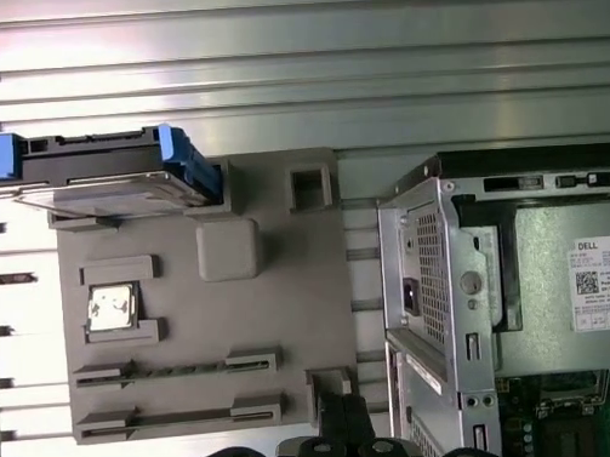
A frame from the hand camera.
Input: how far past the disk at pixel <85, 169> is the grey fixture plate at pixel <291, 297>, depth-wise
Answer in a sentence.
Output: Taking the disk at pixel <85, 169> as the reference, the grey fixture plate at pixel <291, 297> is farther away by 6 inches.
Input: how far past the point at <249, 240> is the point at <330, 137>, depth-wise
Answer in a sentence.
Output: Taking the point at <249, 240> as the reference, the point at <330, 137> is farther away by 6 inches.
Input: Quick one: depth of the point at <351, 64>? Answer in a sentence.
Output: From the viewpoint of this photo, the point at <351, 64> is 15 inches away.
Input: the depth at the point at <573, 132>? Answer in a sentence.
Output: Along the camera's viewing axis, the point at <573, 132> is 15 inches out.
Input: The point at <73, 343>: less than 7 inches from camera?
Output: no
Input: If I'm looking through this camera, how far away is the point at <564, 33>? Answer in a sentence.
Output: The depth of the point at <564, 33> is 15 inches.
